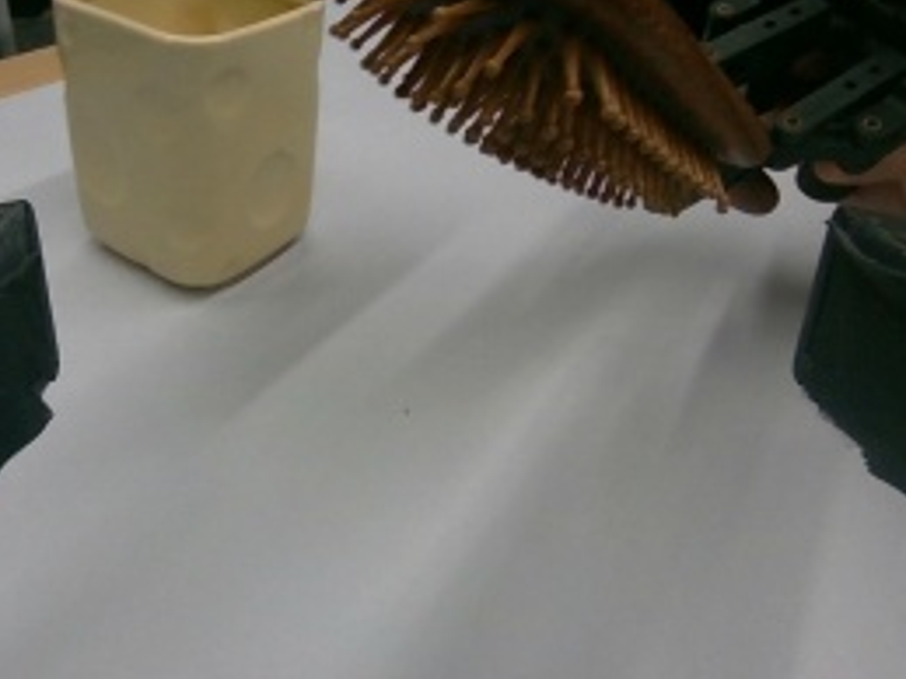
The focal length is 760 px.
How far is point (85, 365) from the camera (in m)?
0.279
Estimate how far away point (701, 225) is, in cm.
40.6
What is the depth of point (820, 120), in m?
0.236
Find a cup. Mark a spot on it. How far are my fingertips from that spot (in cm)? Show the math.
Where the fingertips would meet: at (438, 272), depth ~ 11.2 cm
Cup: at (190, 117), depth ~ 26.4 cm
Forward = object depth - fingertip depth = 26.4 - 11.2 = 15.2 cm
Right of the fingertips ~ -7.3 cm
Down from the fingertips ~ -5.1 cm
Total distance = sqrt(forward**2 + right**2 + down**2) = sqrt(15.2**2 + (-7.3)**2 + (-5.1)**2) = 17.6 cm
